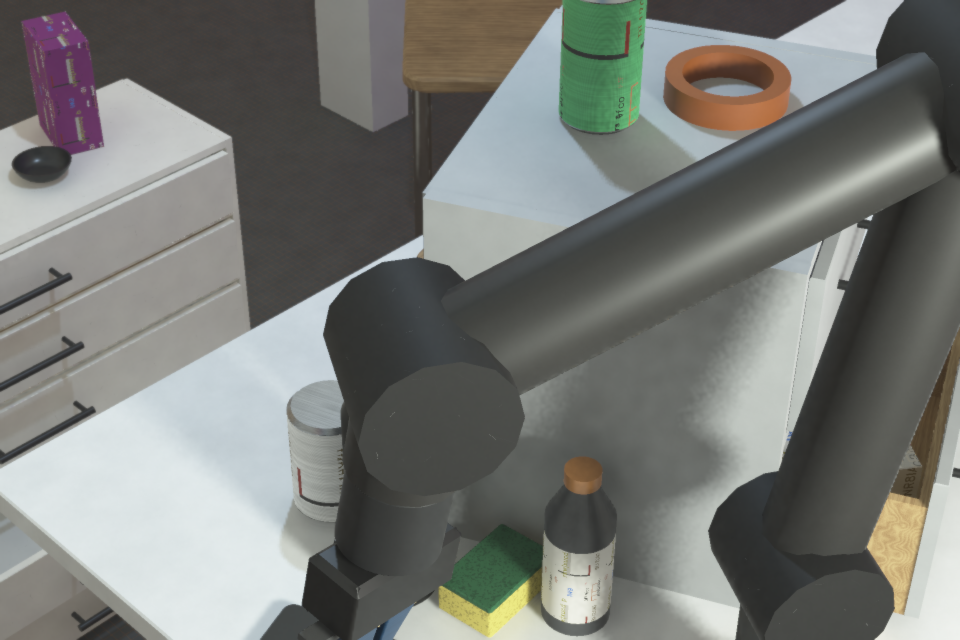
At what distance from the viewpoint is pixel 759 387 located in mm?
1258

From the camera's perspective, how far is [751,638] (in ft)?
3.859

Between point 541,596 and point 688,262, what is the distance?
53.4cm

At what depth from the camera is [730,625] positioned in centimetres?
138.2

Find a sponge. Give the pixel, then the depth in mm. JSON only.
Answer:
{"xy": [494, 580], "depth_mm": 1374}

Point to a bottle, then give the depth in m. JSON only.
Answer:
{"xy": [578, 552], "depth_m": 1.314}

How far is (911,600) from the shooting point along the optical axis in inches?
53.45

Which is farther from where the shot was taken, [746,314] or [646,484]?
[646,484]

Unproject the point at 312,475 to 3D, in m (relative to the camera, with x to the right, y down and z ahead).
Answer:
(-0.146, 0.135, 1.443)

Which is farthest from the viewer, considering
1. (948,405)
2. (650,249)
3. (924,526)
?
(948,405)

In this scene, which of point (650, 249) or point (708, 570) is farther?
point (708, 570)

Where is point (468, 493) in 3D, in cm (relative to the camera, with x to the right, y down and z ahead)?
(-1.0, 15.0, 143.1)

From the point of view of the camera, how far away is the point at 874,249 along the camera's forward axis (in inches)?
39.50

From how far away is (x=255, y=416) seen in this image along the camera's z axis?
1596 mm

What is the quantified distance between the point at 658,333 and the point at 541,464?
0.183m

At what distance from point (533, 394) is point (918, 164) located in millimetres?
484

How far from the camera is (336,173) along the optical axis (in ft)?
11.316

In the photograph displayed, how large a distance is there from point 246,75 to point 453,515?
8.197 feet

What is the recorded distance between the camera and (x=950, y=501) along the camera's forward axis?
1.505 meters
